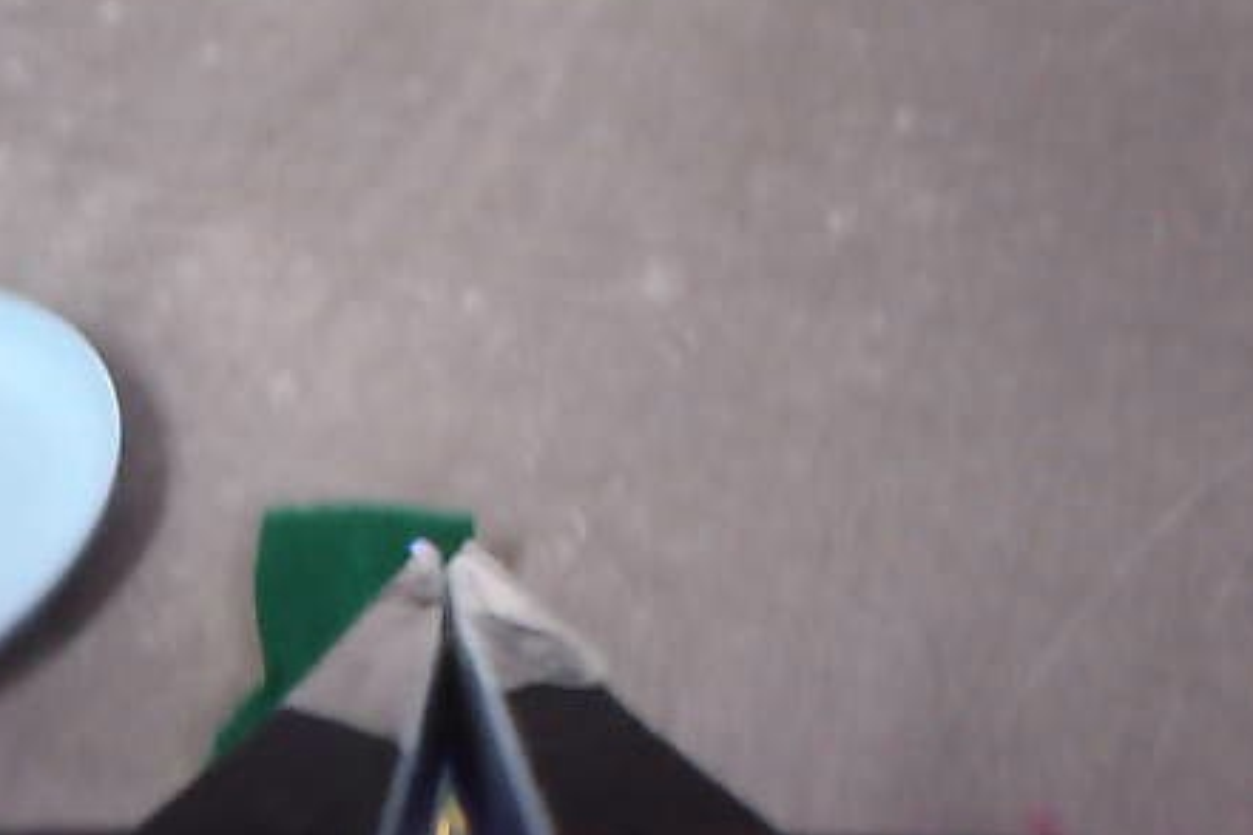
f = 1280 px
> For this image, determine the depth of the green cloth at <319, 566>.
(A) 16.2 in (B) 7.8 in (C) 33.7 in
A
